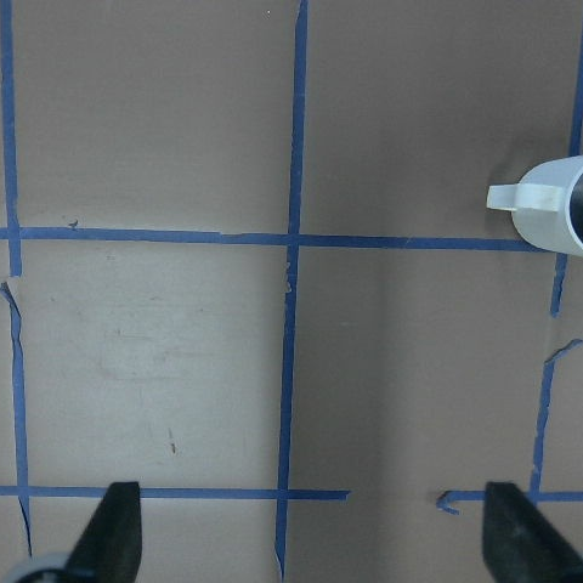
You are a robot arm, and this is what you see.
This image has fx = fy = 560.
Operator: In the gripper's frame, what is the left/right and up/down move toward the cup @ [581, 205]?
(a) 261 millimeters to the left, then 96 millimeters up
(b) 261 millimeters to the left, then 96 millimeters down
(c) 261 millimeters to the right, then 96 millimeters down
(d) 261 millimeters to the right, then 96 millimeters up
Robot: d
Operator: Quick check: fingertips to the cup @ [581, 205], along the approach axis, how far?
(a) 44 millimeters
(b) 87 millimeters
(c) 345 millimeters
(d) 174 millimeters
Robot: c
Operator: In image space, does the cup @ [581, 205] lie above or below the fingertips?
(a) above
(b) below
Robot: a
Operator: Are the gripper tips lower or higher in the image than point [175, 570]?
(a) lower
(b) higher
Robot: b
